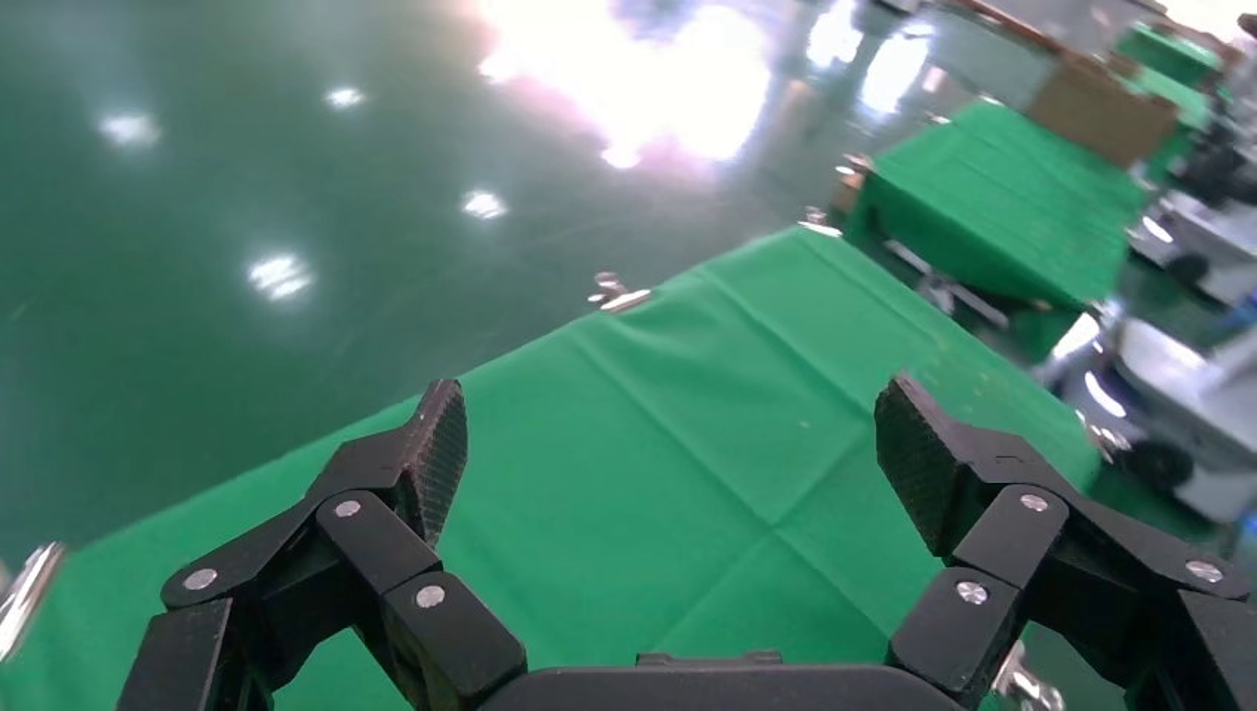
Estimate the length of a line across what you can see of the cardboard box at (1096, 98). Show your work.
Real span ≈ 41.3 cm
Edges: (1053, 75), (1168, 139)
Span in the image = √((1168 - 1053)² + (139 - 75)²) = 132 px
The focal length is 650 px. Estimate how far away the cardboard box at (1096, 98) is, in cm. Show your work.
Depth = focal length × real span / span in the image = 650 × 41.3 / 132 = 203.4 cm
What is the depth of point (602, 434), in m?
0.728
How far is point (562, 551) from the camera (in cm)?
61.3
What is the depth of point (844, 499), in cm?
77.2
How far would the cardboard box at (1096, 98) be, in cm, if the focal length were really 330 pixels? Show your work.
Depth = focal length × real span / span in the image = 330 × 41.3 / 132 = 103.2 cm
